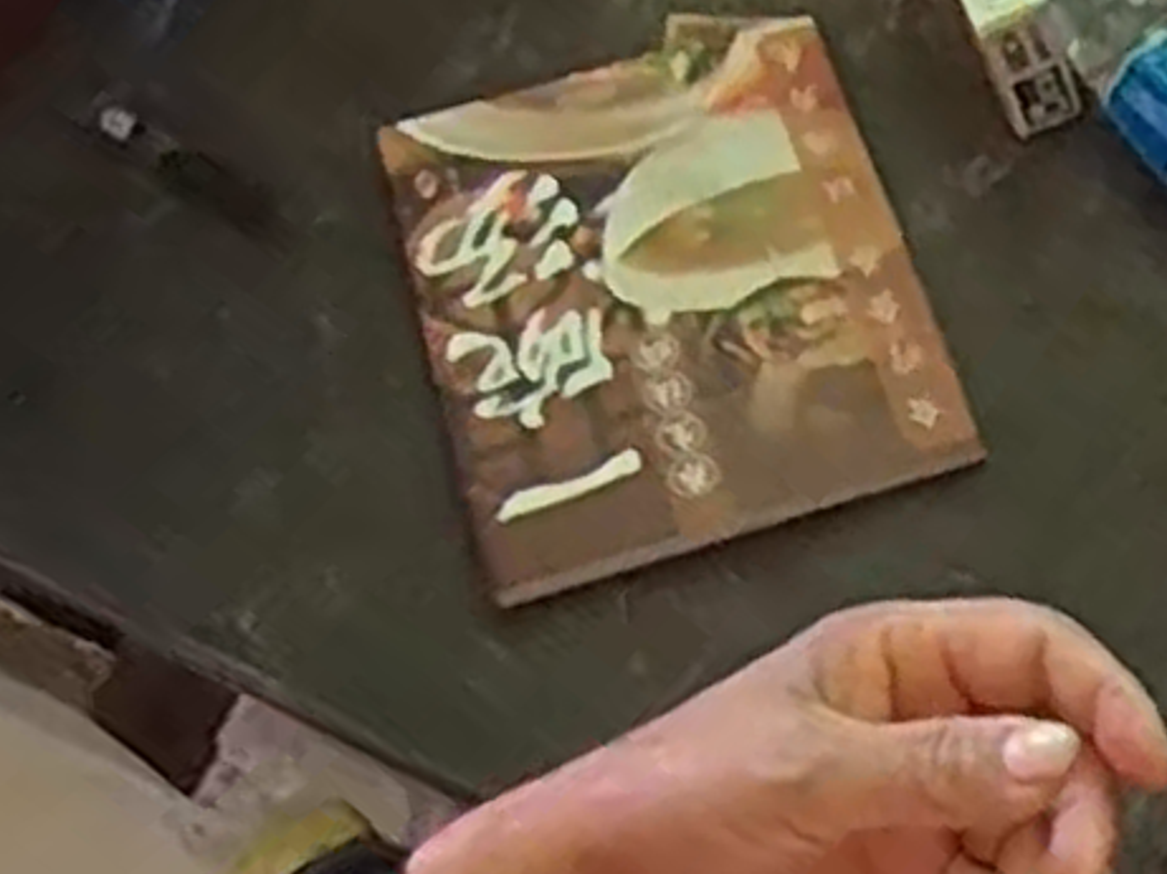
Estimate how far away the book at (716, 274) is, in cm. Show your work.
Edges: (666, 18), (823, 512)
Physical size ≈ 20.1 cm
Size in pixels = sqrt((823 - 666)^2 + (512 - 18)^2) = 518 px
Focal length ≈ 1710 px
Depth = focal length * physical size / size in pixels = 1710 * 20.1 / 518 = 66.4 cm
